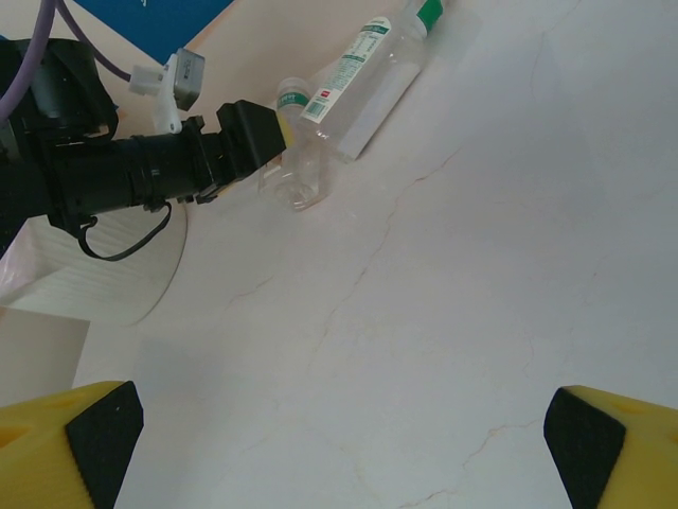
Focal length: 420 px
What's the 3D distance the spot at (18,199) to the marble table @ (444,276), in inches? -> That's roughly 12in.
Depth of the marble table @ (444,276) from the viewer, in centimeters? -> Around 32cm.
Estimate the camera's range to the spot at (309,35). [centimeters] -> That's 51cm.
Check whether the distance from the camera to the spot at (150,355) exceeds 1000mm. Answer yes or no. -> No
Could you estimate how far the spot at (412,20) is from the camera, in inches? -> I'd estimate 15in.
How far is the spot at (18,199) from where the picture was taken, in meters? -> About 0.27m from the camera.
